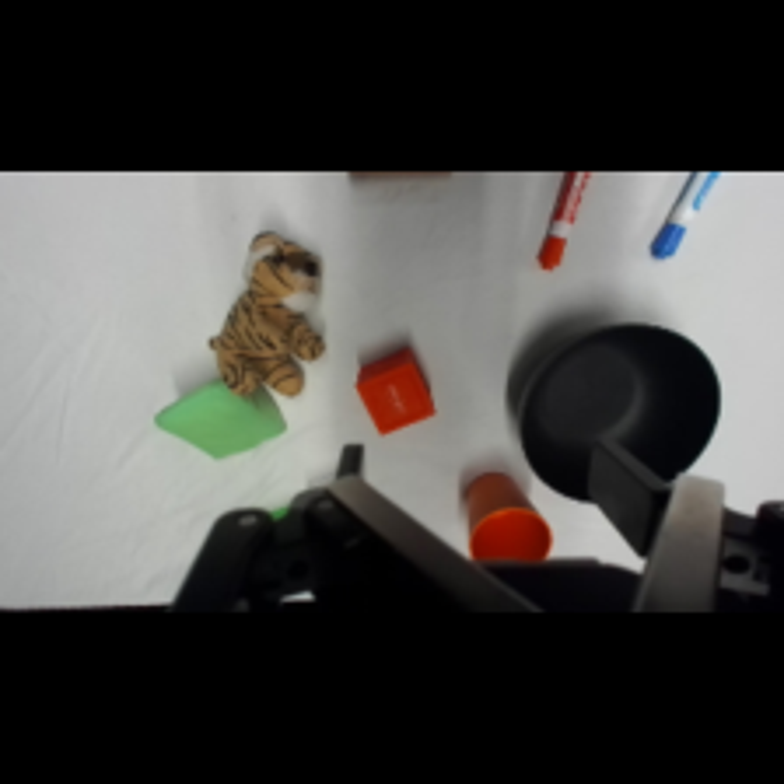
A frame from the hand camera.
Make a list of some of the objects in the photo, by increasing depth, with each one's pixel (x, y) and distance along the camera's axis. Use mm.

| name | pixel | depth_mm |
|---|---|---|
| tiger plush toy | [264, 337] | 345 |
| red marker | [572, 190] | 360 |
| blue marker | [691, 201] | 364 |
| red box | [393, 390] | 386 |
| green block | [211, 418] | 394 |
| black bowl | [645, 390] | 425 |
| orange cup | [505, 523] | 456 |

